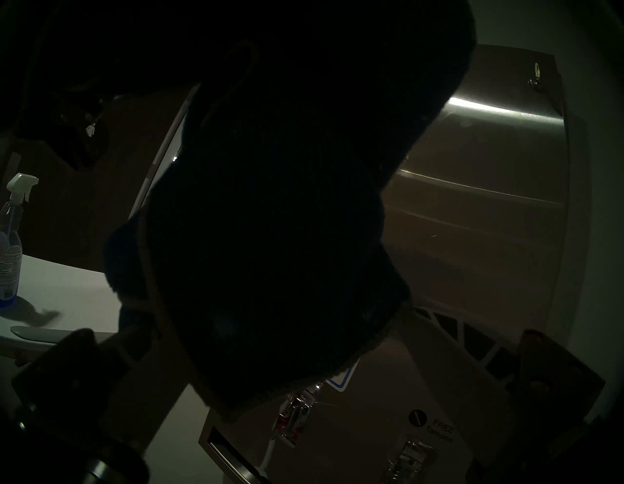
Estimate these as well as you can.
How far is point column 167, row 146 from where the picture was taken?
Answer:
158.0cm.
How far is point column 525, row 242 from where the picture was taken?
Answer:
18.0cm.
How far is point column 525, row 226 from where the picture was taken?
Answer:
18.3cm.
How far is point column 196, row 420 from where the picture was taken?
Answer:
37.4cm.
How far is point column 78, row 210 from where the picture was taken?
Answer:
119.9cm.
